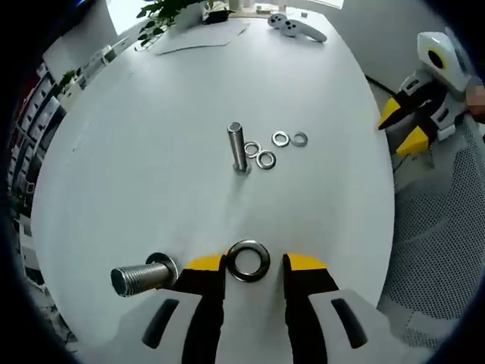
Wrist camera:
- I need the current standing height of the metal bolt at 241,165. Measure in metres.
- 0.062 metres
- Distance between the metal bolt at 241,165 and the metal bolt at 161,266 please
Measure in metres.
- 0.112 metres
